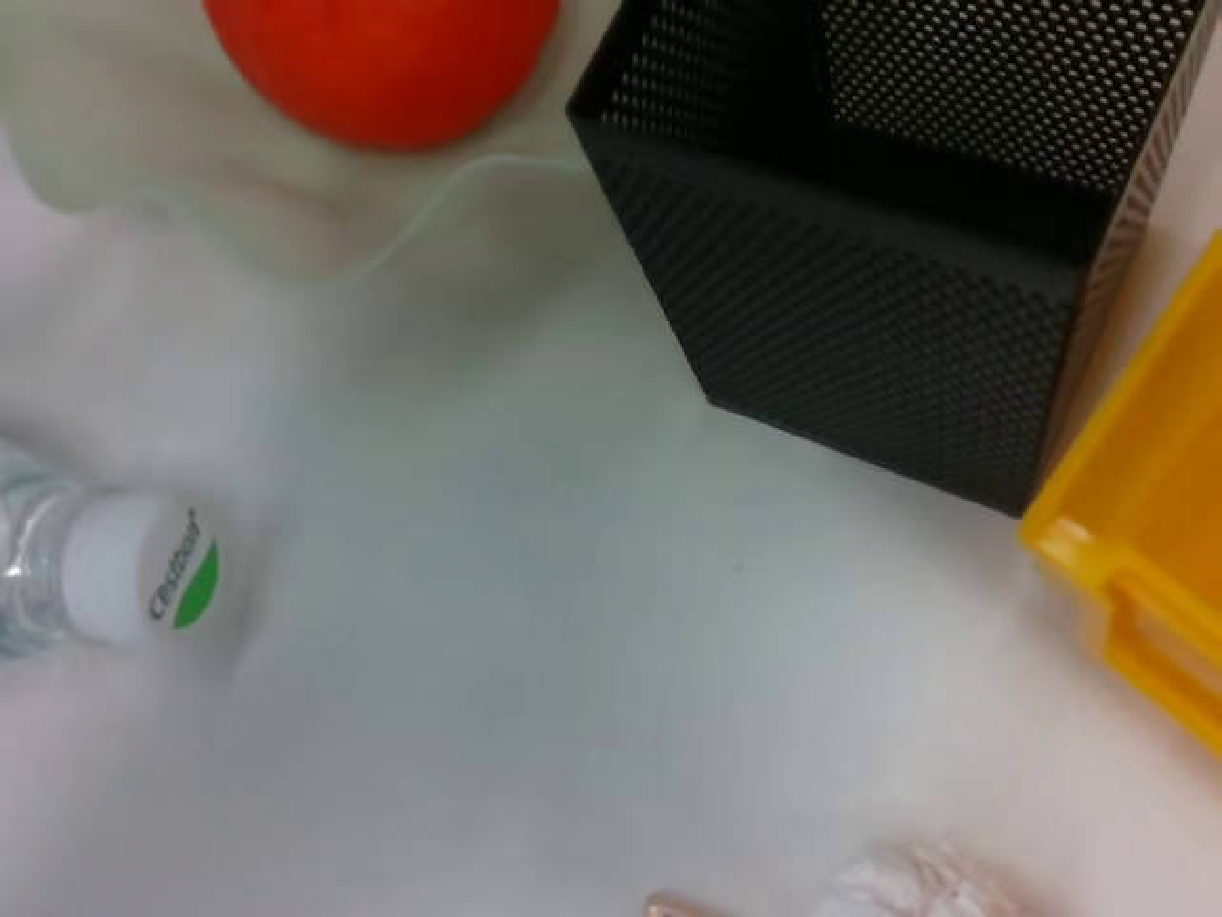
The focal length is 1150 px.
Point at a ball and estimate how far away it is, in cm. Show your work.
Pixel: (388, 75)
Edges: (245, 75), (527, 75)
Size in the image = 527 - 245 = 282 px
Physical size ≈ 6.7 cm
Depth = focal length · physical size / size in the image = 1150 · 6.7 / 282 = 27.3 cm
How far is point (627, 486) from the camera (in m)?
0.26
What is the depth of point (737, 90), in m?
0.20
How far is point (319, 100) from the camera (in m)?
0.27
